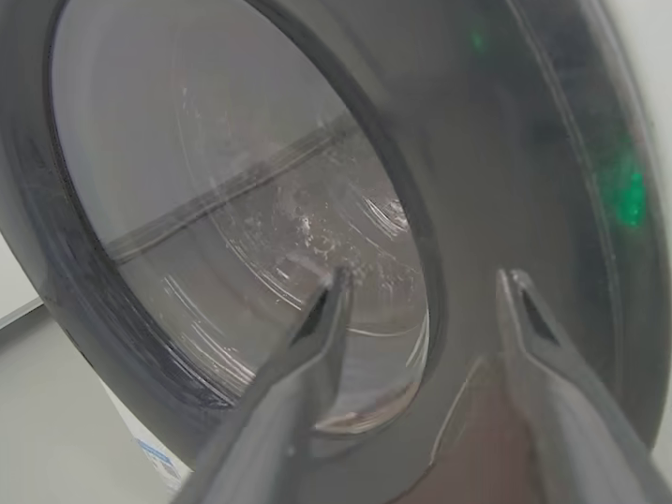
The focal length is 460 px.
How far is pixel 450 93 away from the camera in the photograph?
12.8 centimetres

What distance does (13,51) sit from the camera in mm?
290

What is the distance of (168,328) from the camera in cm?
38.8

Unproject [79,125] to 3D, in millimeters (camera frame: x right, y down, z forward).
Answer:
(-170, -85, 330)

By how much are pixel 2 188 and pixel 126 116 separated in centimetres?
11.8

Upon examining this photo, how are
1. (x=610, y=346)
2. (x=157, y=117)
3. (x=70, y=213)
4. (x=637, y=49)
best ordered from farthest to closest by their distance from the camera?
1. (x=70, y=213)
2. (x=157, y=117)
3. (x=610, y=346)
4. (x=637, y=49)

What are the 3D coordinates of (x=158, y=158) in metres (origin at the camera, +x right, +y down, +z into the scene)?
(-0.120, -0.064, 0.336)

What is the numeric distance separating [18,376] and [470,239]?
3.288ft

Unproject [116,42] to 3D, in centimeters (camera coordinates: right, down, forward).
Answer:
(-12.3, -11.9, 27.5)

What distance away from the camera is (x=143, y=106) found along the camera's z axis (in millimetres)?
310

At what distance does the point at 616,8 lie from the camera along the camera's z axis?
0.383ft

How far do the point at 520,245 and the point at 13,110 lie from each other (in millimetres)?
335

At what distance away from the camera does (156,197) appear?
1.164 feet

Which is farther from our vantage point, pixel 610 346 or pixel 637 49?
pixel 610 346

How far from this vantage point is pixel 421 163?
145 mm

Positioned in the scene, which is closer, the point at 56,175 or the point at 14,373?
the point at 56,175

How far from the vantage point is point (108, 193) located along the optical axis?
1.183 feet

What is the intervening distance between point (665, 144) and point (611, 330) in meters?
0.060

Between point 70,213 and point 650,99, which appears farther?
point 70,213

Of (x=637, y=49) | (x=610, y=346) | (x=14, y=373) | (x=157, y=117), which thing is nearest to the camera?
(x=637, y=49)

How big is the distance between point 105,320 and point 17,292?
79.6 cm

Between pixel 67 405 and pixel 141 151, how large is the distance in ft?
2.190

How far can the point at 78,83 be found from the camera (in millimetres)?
306
